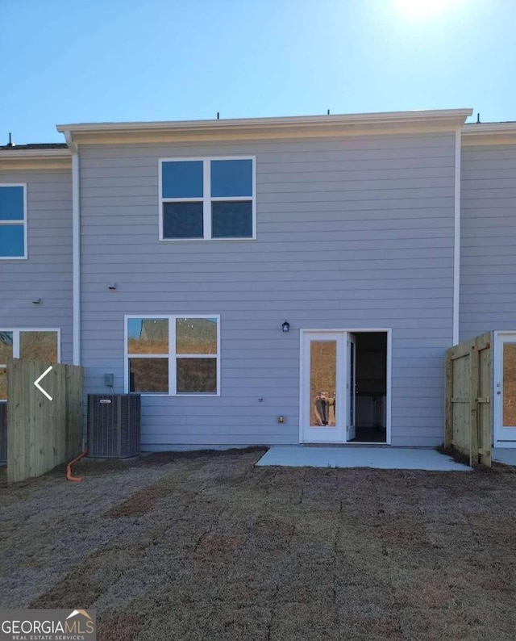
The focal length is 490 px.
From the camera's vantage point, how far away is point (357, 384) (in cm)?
1094

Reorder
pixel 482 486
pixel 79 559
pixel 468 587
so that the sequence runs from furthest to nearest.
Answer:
pixel 482 486 → pixel 79 559 → pixel 468 587

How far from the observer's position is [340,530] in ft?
13.3

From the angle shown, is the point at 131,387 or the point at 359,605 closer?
the point at 359,605

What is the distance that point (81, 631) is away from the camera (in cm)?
268

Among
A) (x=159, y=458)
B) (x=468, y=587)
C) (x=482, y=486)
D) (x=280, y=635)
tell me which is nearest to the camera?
(x=280, y=635)

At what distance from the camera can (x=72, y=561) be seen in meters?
3.60

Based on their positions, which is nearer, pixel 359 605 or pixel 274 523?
pixel 359 605

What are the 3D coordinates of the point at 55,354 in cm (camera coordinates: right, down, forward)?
(-356, 60, 855)

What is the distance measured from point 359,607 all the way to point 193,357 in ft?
18.1

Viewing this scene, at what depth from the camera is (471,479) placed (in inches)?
223

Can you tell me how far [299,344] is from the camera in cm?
783

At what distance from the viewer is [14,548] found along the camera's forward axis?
3.93 metres

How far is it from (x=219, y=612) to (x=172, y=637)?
1.07 ft

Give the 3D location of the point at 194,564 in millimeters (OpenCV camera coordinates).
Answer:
(-446, 1720, 3441)

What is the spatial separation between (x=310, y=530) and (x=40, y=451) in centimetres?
432

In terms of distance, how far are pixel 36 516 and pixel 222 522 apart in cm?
191

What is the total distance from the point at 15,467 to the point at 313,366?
4466 millimetres

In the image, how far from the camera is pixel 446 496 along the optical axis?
5.06m

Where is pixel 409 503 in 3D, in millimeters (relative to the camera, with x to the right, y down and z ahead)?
(1501, 1813, 4844)

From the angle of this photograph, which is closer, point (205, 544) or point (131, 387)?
point (205, 544)

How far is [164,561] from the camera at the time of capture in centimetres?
352

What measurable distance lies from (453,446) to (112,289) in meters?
5.90
